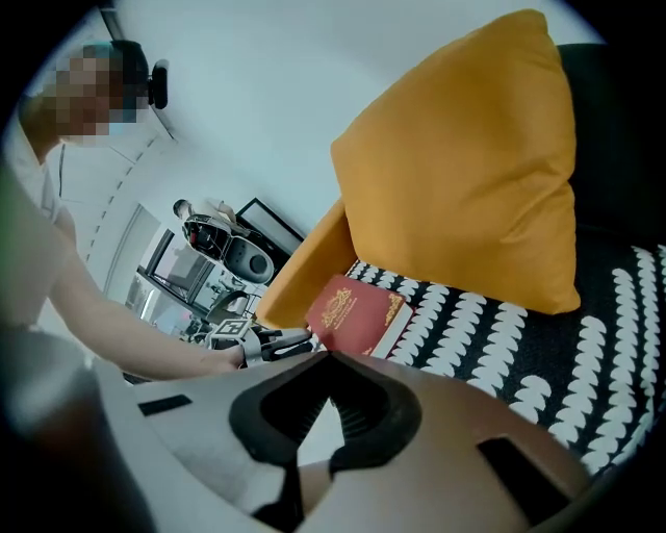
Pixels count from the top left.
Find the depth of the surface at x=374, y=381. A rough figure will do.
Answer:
about 7 cm
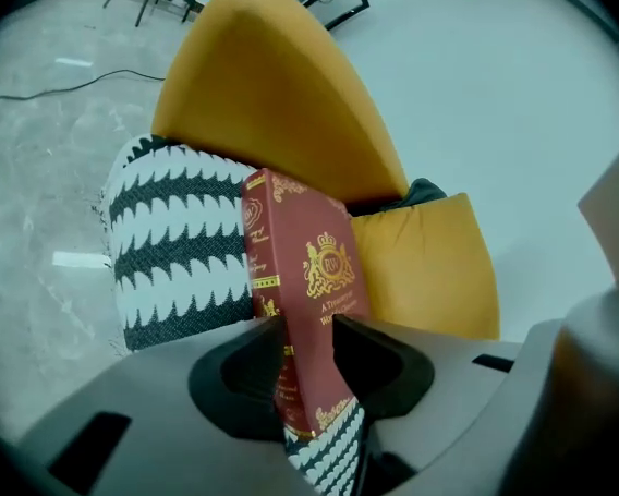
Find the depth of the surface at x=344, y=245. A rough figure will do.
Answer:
about 23 cm
